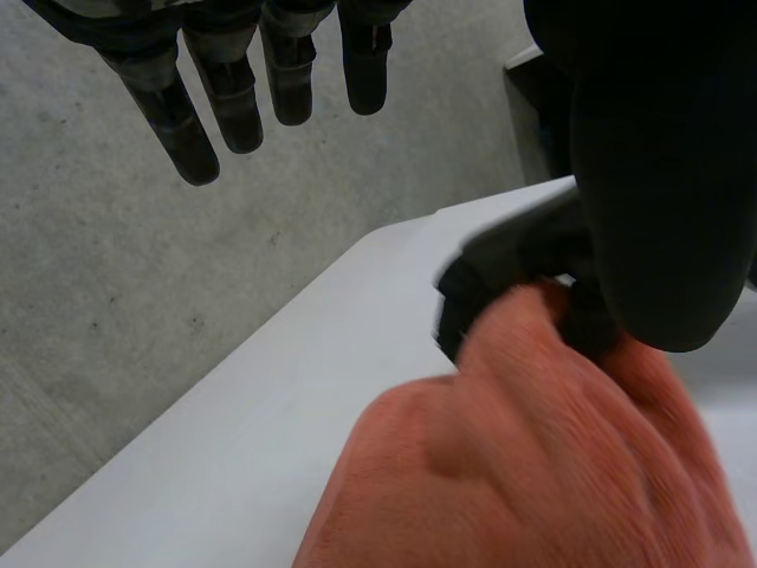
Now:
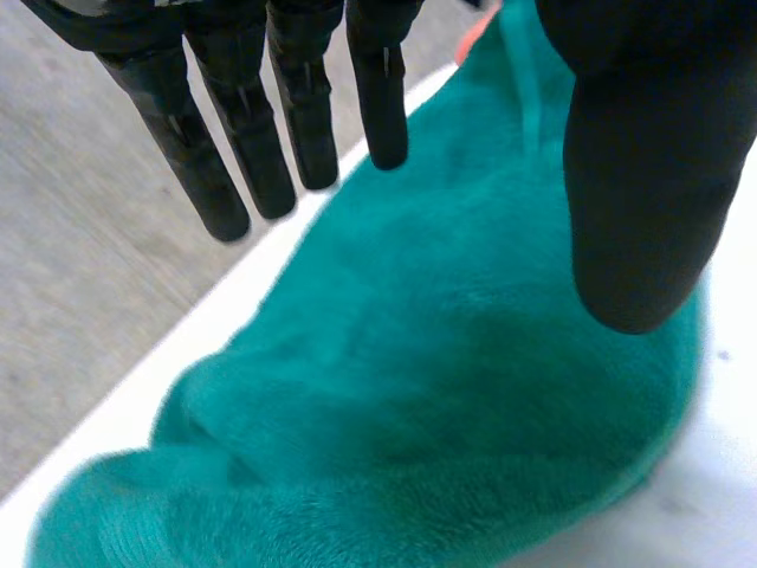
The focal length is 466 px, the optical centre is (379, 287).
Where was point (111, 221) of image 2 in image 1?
[21, 359]
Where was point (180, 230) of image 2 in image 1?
[104, 371]
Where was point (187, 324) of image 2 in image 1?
[95, 491]
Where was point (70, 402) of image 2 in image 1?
out of view
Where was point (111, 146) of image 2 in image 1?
[42, 273]
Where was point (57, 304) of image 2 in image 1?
out of view
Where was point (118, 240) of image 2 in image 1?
[25, 382]
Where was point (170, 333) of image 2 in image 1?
[68, 499]
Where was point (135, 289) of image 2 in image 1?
[33, 443]
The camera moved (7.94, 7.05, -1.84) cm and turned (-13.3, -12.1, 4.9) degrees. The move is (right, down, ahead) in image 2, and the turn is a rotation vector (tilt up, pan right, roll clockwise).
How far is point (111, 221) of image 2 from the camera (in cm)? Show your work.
Same point in image 1: (21, 359)
Lens distortion: small
With the camera's turn undone = (21, 359) rotated by (13.3, 12.1, -4.9) degrees = (163, 270)
Shift in x = 163 - 111 = 52 px
Pixels from centre = 163 - 379 = -216 px
Depth = (focal length · move right - pixels from centre · move ahead) / shift = (466 · 7.94 - (-216) · (-1.84)) / 52 = (3700.04 - 397.44) / 52 = 3302.6 / 52 = 63.5 cm
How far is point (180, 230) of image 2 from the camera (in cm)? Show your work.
Same point in image 1: (104, 371)
Lens distortion: small
With the camera's turn undone = (104, 371) rotated by (13.3, 12.1, -4.9) degrees = (230, 276)
Shift in x = 230 - 180 = 50 px
Pixels from centre = 230 - 379 = -149 px
Depth = (focal length · move right - pixels from centre · move ahead) / shift = (466 · 7.94 - (-149) · (-1.84)) / 50 = (3700.04 - 274.16) / 50 = 3425.88 / 50 = 68.5 cm
